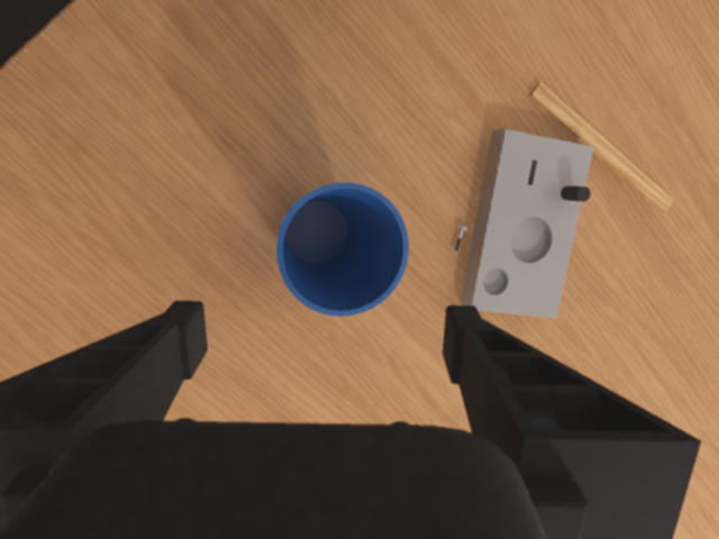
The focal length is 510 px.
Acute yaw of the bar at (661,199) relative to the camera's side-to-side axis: 34°
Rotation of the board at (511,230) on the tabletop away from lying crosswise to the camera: 81°
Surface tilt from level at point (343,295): 83°
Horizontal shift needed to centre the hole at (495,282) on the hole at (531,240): 1.6in
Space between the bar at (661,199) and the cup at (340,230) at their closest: 6.1in
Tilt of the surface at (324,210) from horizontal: 0°
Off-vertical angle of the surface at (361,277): 7°
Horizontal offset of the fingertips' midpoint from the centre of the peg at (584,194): 8.3in
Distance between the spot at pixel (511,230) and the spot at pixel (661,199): 5.5in
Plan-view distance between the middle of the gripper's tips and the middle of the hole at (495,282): 6.2in
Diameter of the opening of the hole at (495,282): 0.8in
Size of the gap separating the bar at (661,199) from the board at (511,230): 0.2in
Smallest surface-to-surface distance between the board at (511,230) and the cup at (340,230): 3.5in
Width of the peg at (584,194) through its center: 0.4in
